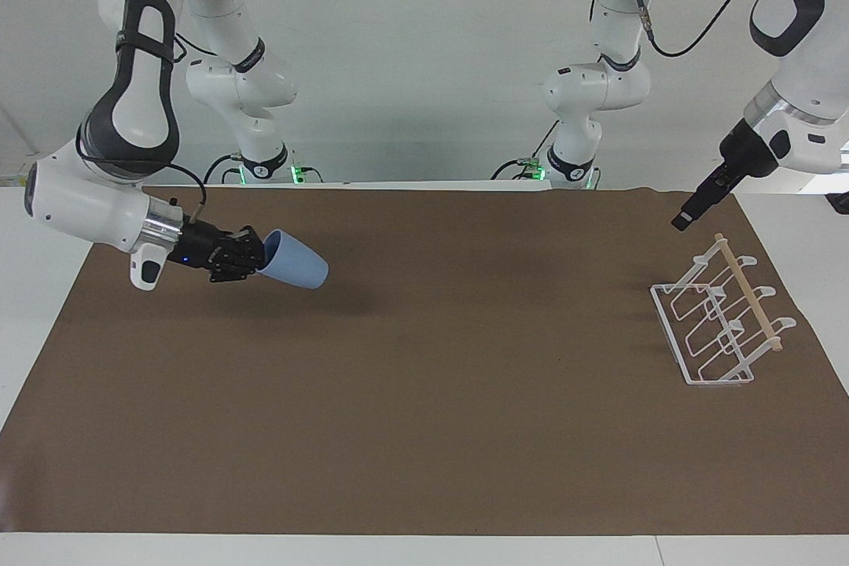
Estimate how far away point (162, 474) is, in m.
0.830
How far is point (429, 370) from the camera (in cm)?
95.3
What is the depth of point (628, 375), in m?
0.947
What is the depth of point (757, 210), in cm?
123.4
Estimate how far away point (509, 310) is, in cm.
104.0
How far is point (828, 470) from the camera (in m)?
0.858
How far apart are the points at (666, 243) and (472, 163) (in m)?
1.007
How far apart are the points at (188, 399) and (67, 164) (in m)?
0.468
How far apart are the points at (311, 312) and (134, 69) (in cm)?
55.4
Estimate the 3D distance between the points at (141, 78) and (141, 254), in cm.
22.9
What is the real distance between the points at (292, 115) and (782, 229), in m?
1.549
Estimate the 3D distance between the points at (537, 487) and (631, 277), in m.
0.525
